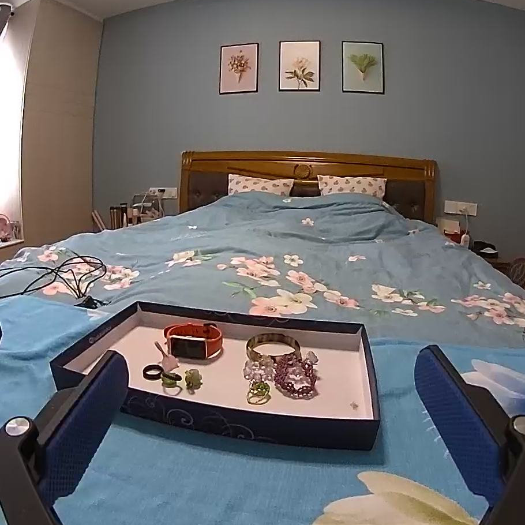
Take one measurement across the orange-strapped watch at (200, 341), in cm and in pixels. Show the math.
True span ≈ 6.3 cm
Edge pixels: (166, 341), (222, 341)
Span in the image = 222 - 166 = 56 px
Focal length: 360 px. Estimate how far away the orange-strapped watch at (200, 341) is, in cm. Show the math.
Distance from the camera = focal length * true span / span in the image = 360 * 6.3 / 56 = 40.5 cm
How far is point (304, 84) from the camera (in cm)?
228.5
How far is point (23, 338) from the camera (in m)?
0.369
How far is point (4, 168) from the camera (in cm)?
202.1
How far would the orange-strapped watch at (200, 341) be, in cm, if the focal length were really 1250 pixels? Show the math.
Distance from the camera = focal length * true span / span in the image = 1250 * 6.3 / 56 = 140.6 cm
